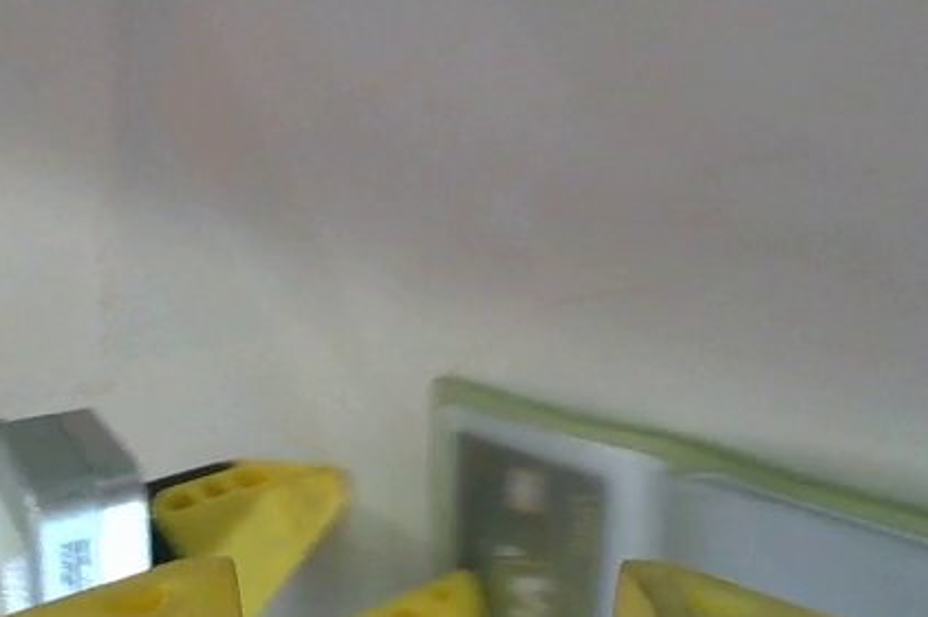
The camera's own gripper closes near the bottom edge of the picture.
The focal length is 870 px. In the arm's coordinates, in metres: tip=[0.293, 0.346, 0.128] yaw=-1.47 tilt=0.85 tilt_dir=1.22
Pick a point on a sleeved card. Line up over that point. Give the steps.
Sleeved card: pixel (521, 611)
Where the gripper would land: (838, 405)
Error right in the image: about -0.074 m
Error up in the image: about -0.070 m
Image right, in the arm's axes = (cos(yaw), sin(yaw)) = (cos(-1.47), sin(-1.47)) = (0.101, -0.995)
Image up, in the arm's axes = (-sin(yaw), cos(yaw)) = (0.995, 0.101)
Move = error right * image right + error up * image up = -0.074 * (0.101, -0.995) + (-0.070) * (0.995, 0.101) = (-0.077, 0.067) m
Goal = tip + move = (0.293, 0.346) + (-0.077, 0.067) = (0.216, 0.413) m
Distance to move = sqrt((-0.077)^2 + 0.067^2) = 0.102 m
Already lined up (within 0.02 m)? 0.102 >= 0.02, so no
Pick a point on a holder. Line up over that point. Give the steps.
Holder: pixel (818, 512)
Where the gripper would land: (838, 405)
Error right in the image: about -0.001 m
Error up in the image: about -0.023 m
Image right, in the arm's axes = (cos(yaw), sin(yaw)) = (cos(-1.47), sin(-1.47)) = (0.101, -0.995)
Image up, in the arm's axes = (-sin(yaw), cos(yaw)) = (0.995, 0.101)
Move = error right * image right + error up * image up = -0.001 * (0.101, -0.995) + (-0.023) * (0.995, 0.101) = (-0.023, -0.001) m
Goal = tip + move = (0.293, 0.346) + (-0.023, -0.001) = (0.270, 0.345) m
Distance to move = sqrt((-0.023)^2 + (-0.001)^2) = 0.023 m
Already lined up (within 0.02 m)? 0.023 >= 0.02, so no
